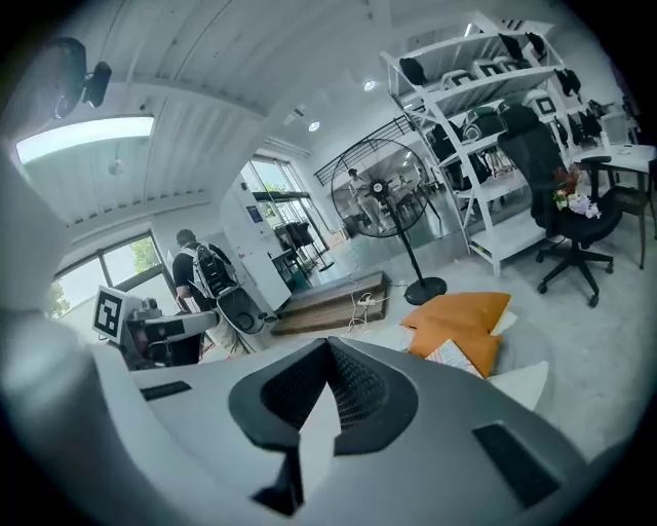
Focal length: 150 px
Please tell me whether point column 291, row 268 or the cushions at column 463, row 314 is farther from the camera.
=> point column 291, row 268
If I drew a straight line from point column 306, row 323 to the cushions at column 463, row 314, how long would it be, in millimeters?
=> 1764 mm
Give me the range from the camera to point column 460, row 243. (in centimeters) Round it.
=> 146 cm
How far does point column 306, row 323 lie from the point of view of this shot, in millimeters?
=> 1978 mm
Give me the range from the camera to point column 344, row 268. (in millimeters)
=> 2630 mm
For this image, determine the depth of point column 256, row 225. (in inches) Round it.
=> 137 in
